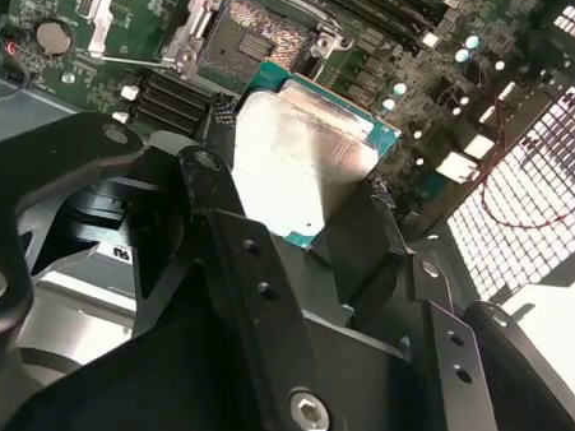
lens-to-point at column 202, row 14 distance - 28.7cm
the point at column 337, row 227 depth from viewpoint - 15.1cm
farther object (the point at column 218, row 209 | the point at column 112, row 41) - the point at column 112, row 41
the point at column 427, row 366 distance from viewpoint - 8.7cm
farther one between the point at column 547, row 279 and the point at column 277, row 152 - the point at column 547, row 279
the point at column 112, row 41 to the point at column 427, row 366 dist - 28.6cm
